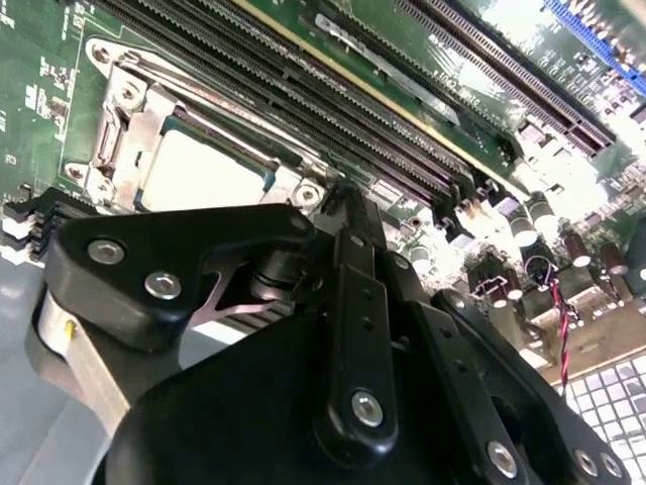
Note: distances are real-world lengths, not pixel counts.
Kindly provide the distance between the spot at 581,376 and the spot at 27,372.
23.2 centimeters

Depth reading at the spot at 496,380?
10.0 centimeters

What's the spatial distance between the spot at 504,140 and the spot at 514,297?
7.3 centimeters

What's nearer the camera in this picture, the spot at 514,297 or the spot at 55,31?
the spot at 55,31

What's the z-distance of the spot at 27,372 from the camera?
16.9 centimeters

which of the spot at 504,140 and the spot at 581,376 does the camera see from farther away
the spot at 581,376

